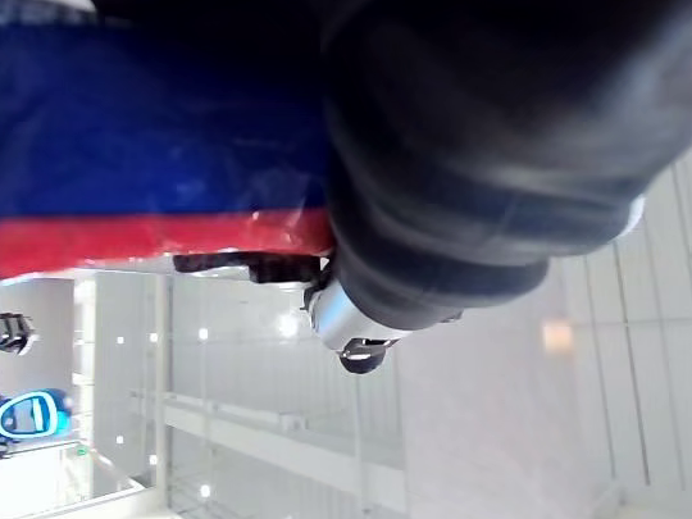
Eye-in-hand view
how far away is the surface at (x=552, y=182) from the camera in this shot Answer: 2.4 in, roughly.
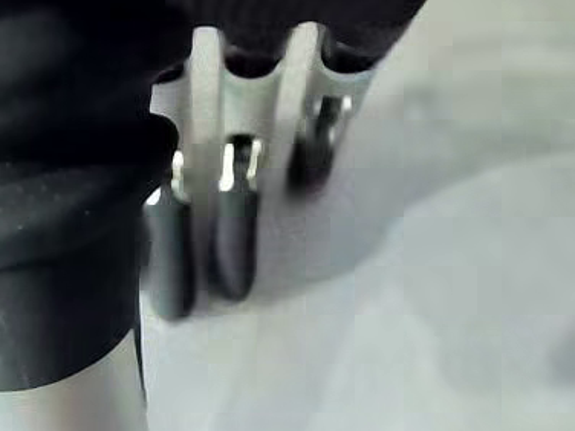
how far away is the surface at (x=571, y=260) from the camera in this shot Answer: 9.1 in, roughly.
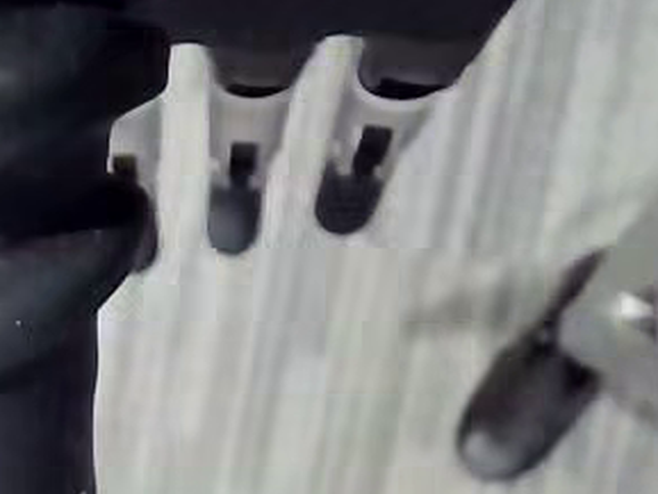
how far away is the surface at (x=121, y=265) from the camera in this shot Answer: 2.7 in, roughly.
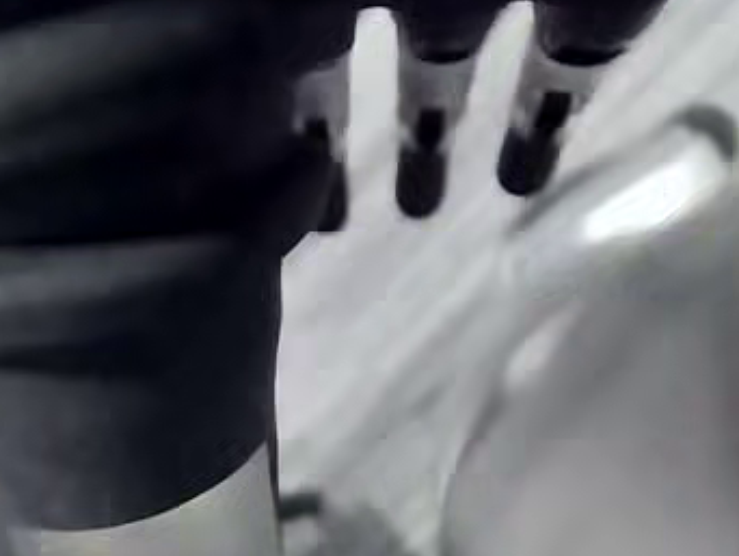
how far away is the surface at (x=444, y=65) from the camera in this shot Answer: 5.0 in, roughly.
